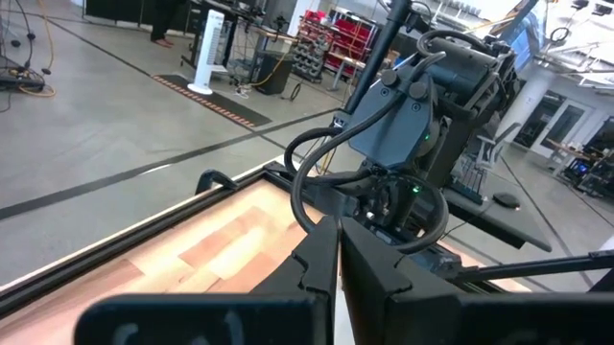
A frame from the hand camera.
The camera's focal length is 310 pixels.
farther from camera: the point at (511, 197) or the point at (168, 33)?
the point at (168, 33)

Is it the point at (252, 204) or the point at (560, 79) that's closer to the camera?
the point at (252, 204)

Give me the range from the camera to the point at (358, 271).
approximately 0.08 m

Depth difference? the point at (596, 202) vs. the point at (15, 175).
approximately 3.15 m

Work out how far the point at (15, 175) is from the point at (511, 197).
approximately 2.35 m

